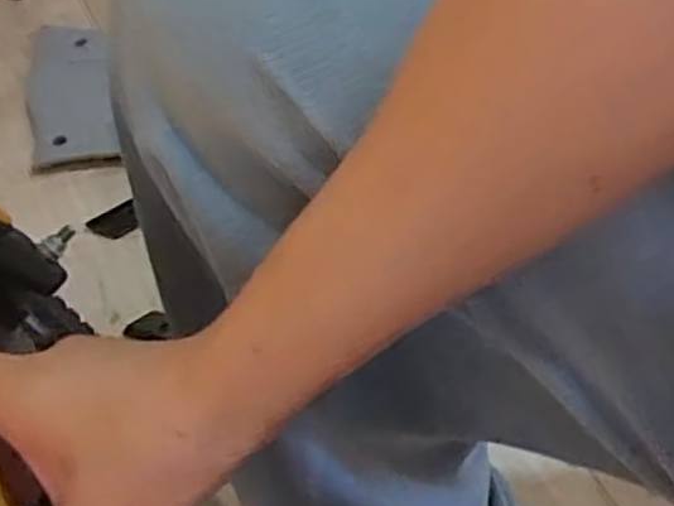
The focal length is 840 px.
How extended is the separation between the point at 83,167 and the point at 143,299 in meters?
0.197

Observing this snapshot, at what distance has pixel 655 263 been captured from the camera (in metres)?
0.280

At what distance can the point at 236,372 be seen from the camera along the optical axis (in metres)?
0.277

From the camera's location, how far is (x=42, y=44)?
98.9 centimetres

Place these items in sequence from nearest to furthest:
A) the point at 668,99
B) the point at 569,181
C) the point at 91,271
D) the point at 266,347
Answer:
1. the point at 668,99
2. the point at 569,181
3. the point at 266,347
4. the point at 91,271

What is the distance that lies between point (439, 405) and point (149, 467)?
13.4cm

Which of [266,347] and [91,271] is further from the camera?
[91,271]

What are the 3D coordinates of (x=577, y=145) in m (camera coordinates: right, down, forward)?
(0.063, -0.028, 0.217)

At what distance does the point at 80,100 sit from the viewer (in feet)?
3.121

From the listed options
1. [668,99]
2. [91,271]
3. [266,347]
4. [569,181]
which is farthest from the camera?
[91,271]

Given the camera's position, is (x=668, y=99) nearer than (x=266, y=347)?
Yes

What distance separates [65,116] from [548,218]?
79.9cm

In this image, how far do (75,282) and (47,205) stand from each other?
156 millimetres

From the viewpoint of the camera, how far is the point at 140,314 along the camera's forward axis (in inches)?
31.86

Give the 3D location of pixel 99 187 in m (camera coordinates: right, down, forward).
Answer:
(-0.261, -0.073, 0.936)

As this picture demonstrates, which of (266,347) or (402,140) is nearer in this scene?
(402,140)

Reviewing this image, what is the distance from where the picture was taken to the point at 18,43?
104.0 cm

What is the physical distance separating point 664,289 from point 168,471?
0.178 metres

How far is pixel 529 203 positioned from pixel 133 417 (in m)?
0.146

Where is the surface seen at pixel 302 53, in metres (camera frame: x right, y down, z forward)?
(-0.011, -0.065, 0.272)

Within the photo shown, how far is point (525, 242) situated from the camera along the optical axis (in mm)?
246

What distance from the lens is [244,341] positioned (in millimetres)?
272

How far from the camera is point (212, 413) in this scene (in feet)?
0.930
